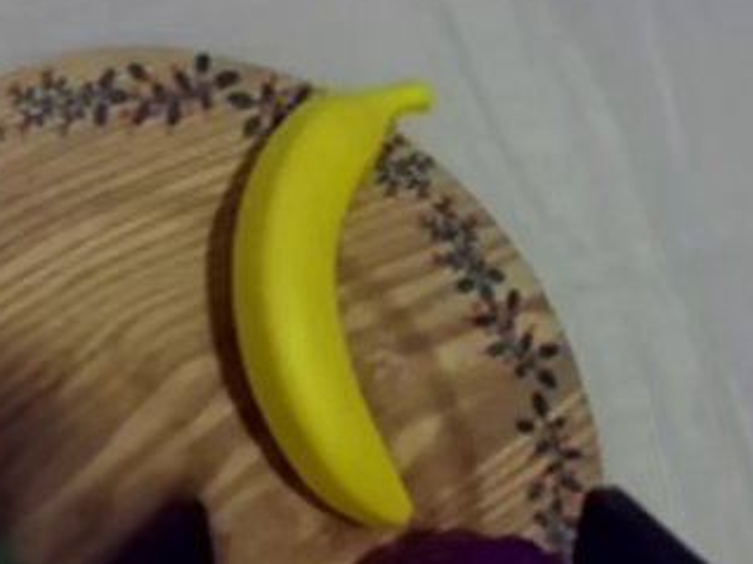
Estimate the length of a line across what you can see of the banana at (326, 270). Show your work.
True size ≈ 13.7 cm
Edges: (315, 491), (335, 93)
Size in the image = √((335 - 315)² + (491 - 93)²) = 399 px
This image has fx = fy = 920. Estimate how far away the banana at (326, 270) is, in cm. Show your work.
Distance from the camera = focal length · true size / size in the image = 920 · 13.7 / 399 = 31.6 cm
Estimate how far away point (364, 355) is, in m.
0.33
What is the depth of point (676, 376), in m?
0.38
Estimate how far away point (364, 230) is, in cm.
33.4
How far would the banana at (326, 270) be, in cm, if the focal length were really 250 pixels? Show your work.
Distance from the camera = focal length · true size / size in the image = 250 · 13.7 / 399 = 8.6 cm
